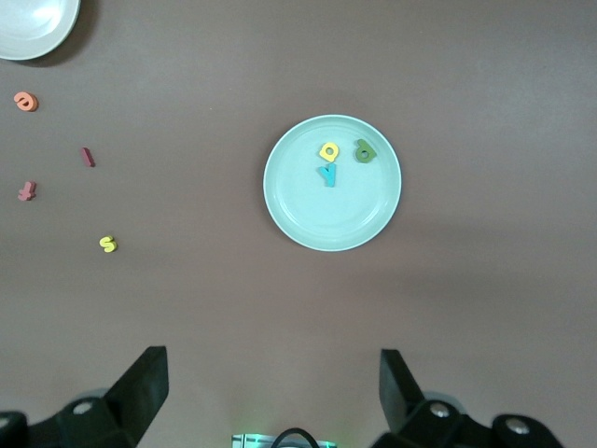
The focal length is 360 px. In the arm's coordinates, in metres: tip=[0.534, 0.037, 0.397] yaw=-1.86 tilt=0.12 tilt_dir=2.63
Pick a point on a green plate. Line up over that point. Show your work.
Green plate: pixel (327, 216)
Where the gripper would land: (297, 204)
Offset right in the picture ≈ 0.045 m
Offset up in the picture ≈ -0.019 m
Picture right, in the arm's axes = (cos(yaw), sin(yaw)) = (cos(-1.86), sin(-1.86)) = (-0.285, -0.958)
Picture up, in the arm's axes = (-sin(yaw), cos(yaw)) = (0.958, -0.285)
Move = offset right × picture right + offset up × picture up = 0.045 × (-0.285, -0.958) + (-0.019) × (0.958, -0.285) = (-0.031, -0.038) m
Goal = tip + move = (0.534, 0.037) + (-0.031, -0.038) = (0.503, -0.001) m
Length of the move = √((-0.031)² + (-0.038)²) = 0.049 m
Lined up already (within 0.02 m)? 0.049 ≥ 0.02, so no
